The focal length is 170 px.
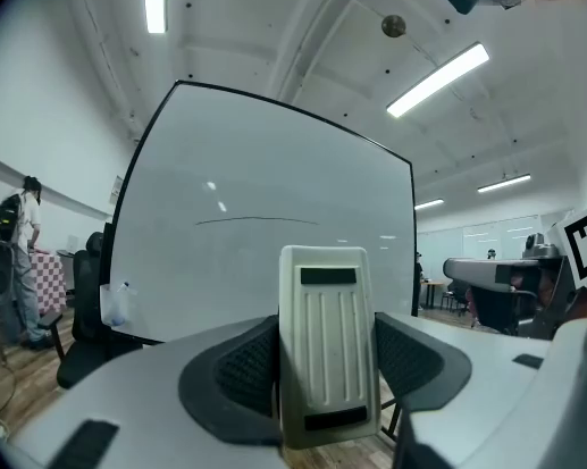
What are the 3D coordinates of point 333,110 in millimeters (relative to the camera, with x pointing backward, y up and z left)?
(-2704, 2304, -665)

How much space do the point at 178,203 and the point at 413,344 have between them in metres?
0.616

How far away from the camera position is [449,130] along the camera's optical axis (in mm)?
2264

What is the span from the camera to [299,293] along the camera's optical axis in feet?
0.280

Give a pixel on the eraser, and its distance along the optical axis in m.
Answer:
(324, 338), 0.076 m

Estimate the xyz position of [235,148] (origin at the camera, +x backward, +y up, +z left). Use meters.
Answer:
(-0.566, 0.301, 0.210)

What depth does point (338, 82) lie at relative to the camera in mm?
2075

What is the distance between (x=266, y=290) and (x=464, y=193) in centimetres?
634.5

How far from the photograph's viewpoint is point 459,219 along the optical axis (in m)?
3.866

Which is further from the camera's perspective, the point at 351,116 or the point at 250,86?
the point at 351,116

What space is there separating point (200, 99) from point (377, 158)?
841 mm

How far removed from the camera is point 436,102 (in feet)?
6.073

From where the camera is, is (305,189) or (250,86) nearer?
(305,189)

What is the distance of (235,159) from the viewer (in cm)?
56.1

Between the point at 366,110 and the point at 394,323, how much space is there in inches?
141.41

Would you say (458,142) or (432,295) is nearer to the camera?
(458,142)

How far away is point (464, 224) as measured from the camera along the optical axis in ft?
12.175

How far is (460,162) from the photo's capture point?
116.97 inches
